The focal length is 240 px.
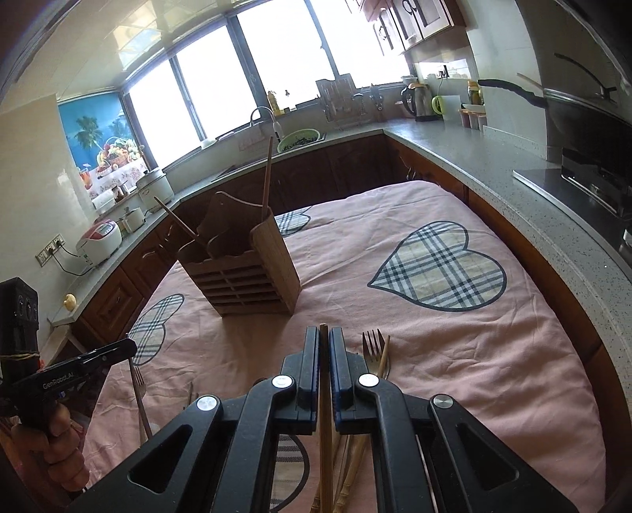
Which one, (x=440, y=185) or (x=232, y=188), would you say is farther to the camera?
(x=232, y=188)

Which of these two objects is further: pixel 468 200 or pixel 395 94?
pixel 395 94

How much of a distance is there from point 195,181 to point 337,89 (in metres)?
1.493

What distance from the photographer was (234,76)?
161.2 cm

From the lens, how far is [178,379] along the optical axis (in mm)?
293

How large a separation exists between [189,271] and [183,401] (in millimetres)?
194

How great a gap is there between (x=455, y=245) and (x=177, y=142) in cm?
252.7

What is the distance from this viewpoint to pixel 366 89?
4.567ft

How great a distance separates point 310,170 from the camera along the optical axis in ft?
4.556

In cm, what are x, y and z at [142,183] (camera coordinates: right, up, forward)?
(-131.8, 57.5, 145.4)

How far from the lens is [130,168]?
1729 millimetres

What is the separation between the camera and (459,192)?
53.3 centimetres

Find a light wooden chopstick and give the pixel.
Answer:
[325, 414]

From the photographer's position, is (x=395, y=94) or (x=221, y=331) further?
(x=395, y=94)

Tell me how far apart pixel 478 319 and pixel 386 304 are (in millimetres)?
122

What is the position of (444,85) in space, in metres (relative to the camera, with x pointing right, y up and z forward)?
(0.836, 1.158, 1.153)

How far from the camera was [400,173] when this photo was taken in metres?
1.143

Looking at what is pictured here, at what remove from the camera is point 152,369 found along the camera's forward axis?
32.2 centimetres
